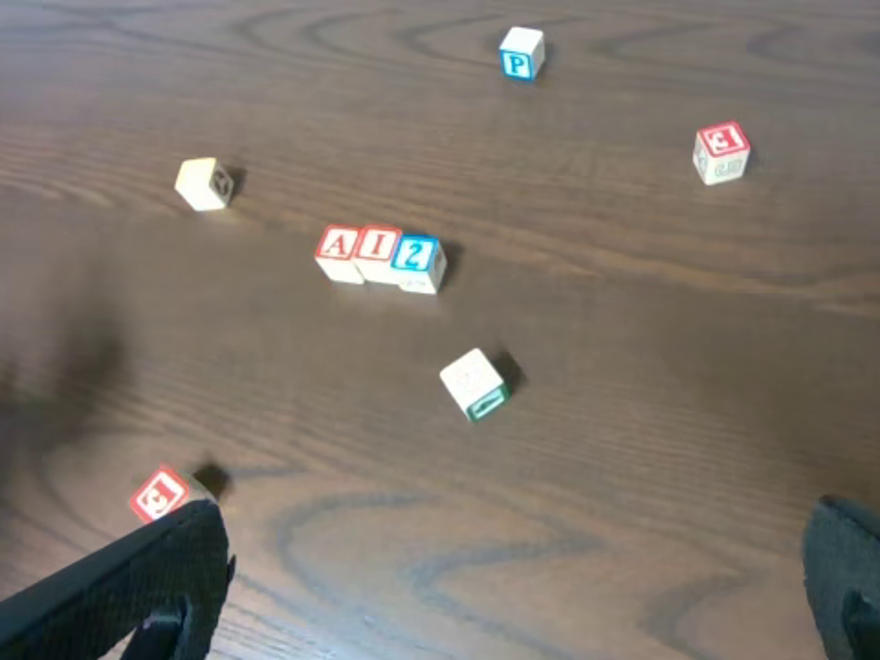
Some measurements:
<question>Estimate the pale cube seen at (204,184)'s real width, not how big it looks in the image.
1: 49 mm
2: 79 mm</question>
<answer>1</answer>
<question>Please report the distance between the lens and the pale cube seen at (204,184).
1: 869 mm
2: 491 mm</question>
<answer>2</answer>
